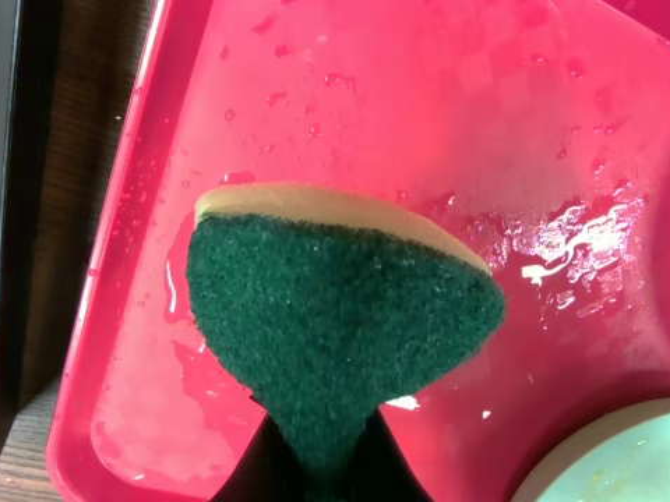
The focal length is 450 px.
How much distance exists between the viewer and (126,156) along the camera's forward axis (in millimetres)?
147

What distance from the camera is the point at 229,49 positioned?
0.496 ft

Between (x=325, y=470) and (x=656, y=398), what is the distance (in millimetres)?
243

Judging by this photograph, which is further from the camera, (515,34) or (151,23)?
(515,34)

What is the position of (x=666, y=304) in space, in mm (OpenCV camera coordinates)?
(159, 26, 218)

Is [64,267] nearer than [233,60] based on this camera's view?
No

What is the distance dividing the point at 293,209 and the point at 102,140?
0.117 m

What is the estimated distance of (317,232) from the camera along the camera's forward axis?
0.227 feet

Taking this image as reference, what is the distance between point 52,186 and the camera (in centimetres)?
16.1

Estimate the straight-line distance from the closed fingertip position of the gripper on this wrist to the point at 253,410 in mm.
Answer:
128

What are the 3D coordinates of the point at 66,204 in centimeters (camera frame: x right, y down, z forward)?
(-9.9, -1.7, 16.4)

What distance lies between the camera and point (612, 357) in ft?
0.745

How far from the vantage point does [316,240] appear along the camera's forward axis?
0.069 metres

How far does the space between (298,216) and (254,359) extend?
0.024 m

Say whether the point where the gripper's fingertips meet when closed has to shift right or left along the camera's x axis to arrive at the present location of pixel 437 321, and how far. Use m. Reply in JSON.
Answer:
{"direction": "right", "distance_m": 0.020}

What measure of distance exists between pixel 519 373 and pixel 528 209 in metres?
0.085

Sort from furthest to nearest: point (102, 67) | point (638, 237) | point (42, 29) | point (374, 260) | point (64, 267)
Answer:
point (638, 237) > point (64, 267) > point (102, 67) > point (42, 29) > point (374, 260)

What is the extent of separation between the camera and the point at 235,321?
0.073 m

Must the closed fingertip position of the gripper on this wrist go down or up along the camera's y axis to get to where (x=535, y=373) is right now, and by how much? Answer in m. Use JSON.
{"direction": "down", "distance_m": 0.026}

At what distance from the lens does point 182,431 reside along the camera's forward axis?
0.691ft

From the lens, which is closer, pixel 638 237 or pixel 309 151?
pixel 309 151

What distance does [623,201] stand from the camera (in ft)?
0.635

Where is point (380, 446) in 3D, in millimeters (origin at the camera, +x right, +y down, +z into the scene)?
(7, 30, 68)

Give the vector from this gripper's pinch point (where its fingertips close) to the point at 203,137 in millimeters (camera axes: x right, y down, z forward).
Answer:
(-44, -75, 66)

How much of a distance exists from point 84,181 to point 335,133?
0.305 feet

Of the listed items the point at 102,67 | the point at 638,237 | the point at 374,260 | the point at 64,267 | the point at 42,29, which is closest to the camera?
the point at 374,260

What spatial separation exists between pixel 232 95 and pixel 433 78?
72 mm
